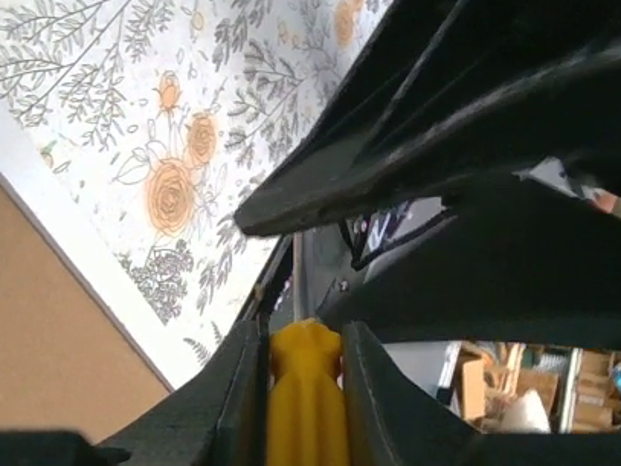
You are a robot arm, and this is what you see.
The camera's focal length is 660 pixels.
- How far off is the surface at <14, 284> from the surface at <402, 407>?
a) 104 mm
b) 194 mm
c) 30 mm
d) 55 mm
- b
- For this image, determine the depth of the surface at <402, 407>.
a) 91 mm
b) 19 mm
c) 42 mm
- a
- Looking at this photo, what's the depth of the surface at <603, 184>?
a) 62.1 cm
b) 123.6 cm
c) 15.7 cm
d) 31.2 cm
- c
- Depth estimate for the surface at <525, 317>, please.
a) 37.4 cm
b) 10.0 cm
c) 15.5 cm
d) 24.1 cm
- c
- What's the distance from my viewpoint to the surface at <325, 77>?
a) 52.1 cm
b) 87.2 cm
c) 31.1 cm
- a
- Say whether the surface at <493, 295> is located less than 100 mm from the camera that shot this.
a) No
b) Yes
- a
